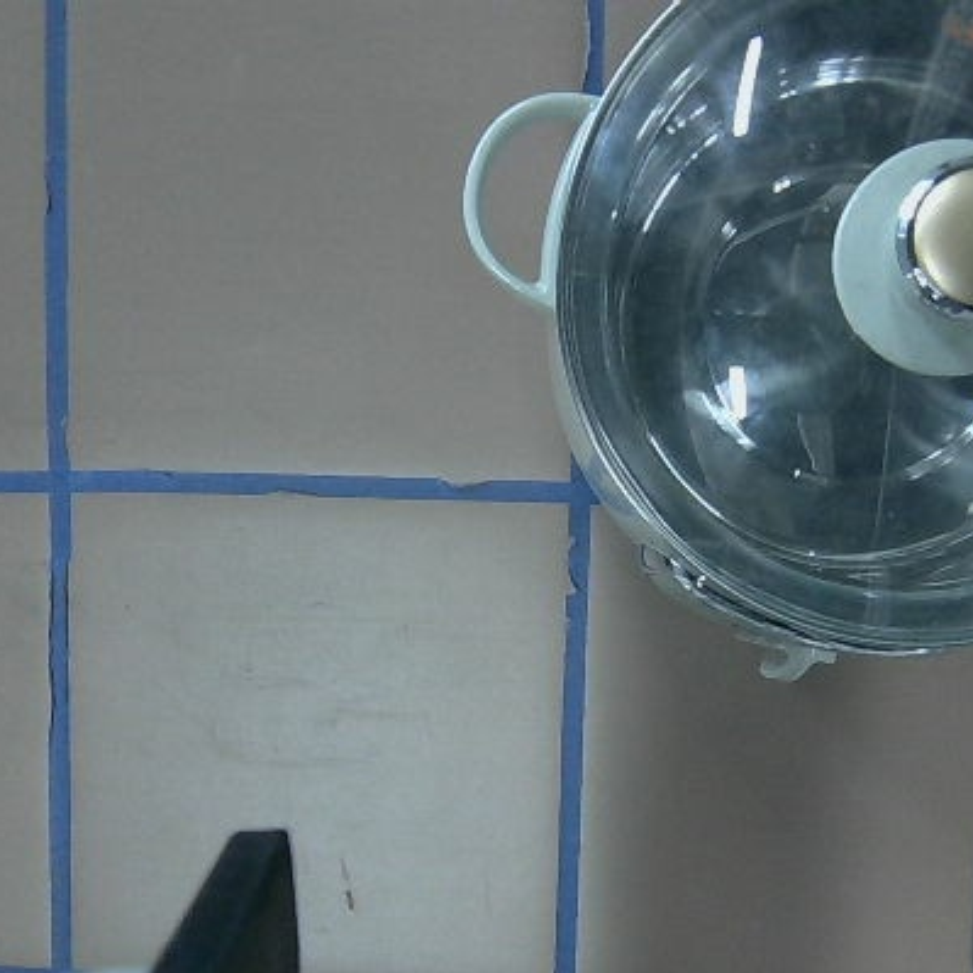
Distance from the fingertips to the lid located at x=930, y=274: 21.5 centimeters.
